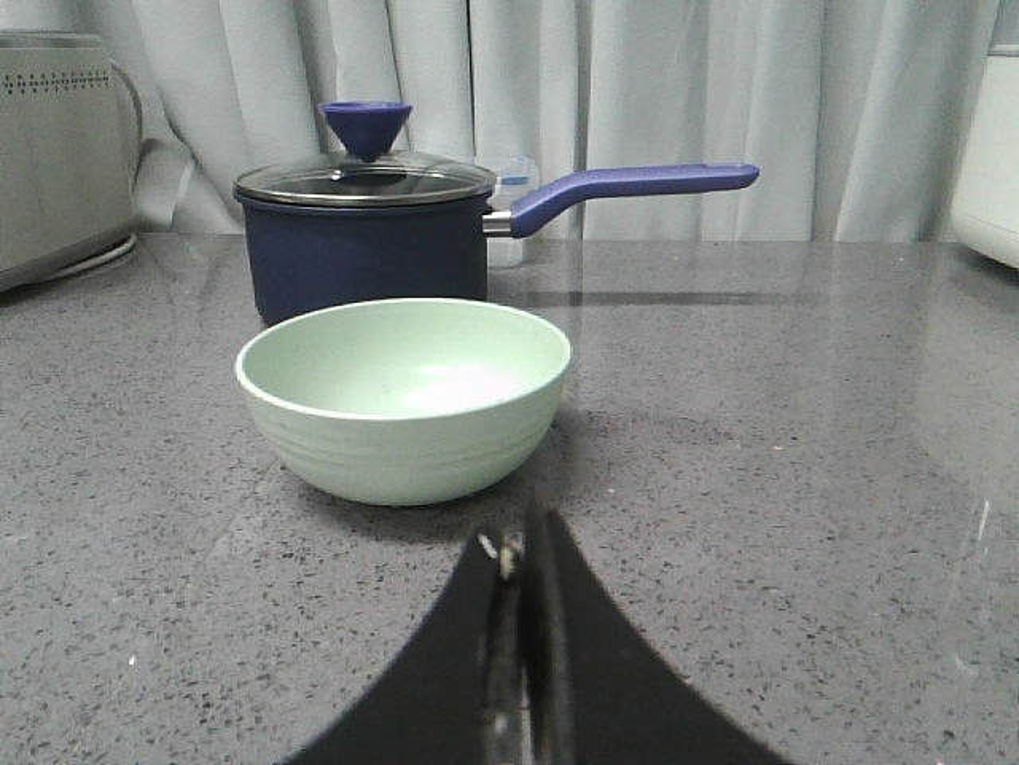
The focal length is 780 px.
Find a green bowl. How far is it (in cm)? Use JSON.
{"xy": [405, 399], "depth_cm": 38.0}
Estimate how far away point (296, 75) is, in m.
0.710
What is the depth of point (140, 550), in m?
0.286
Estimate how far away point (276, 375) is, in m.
0.332
